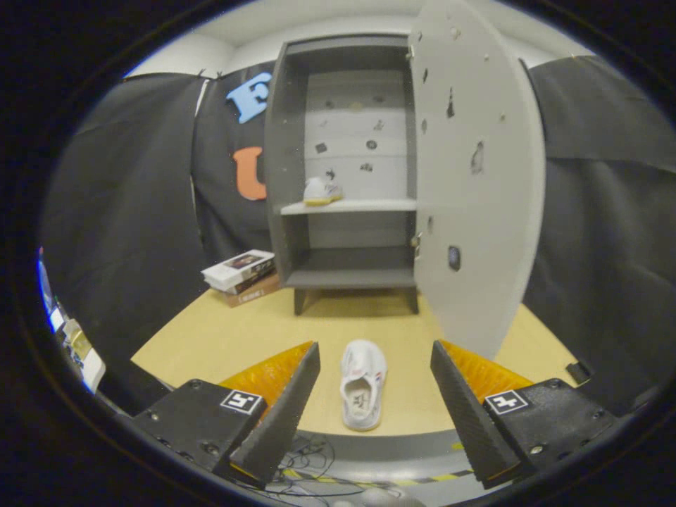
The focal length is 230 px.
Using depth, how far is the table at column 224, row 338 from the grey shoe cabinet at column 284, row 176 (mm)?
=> ~531 millimetres
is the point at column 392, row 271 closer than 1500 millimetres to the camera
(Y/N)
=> Y
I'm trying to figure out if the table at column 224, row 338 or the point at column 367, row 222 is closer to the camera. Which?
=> The table at column 224, row 338
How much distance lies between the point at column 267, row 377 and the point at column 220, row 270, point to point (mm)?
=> ~740 millimetres
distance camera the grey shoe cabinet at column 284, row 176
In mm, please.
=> ~583 millimetres
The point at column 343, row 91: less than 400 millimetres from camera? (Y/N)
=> N
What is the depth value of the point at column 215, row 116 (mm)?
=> ~857 millimetres
